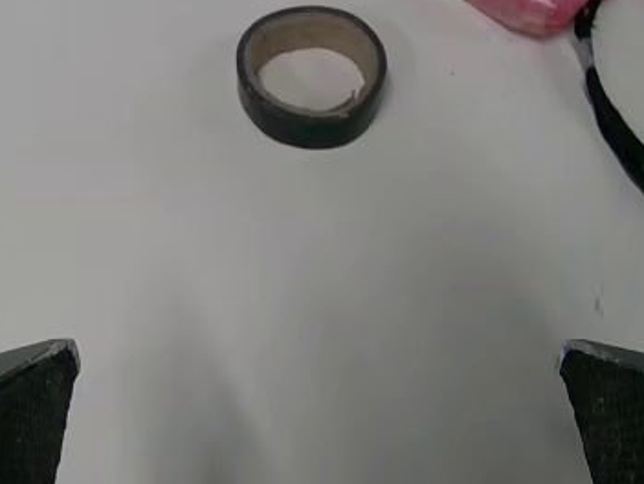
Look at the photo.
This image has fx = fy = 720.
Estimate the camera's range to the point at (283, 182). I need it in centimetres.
around 19.3 centimetres

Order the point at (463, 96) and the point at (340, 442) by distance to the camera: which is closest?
the point at (340, 442)

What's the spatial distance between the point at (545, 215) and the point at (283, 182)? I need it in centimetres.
around 6.8 centimetres

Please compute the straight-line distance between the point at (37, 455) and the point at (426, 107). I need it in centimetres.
around 15.5 centimetres

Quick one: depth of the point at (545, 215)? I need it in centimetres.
around 19.2 centimetres

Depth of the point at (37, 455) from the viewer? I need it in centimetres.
around 8.1 centimetres

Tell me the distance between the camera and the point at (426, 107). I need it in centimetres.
around 20.8 centimetres

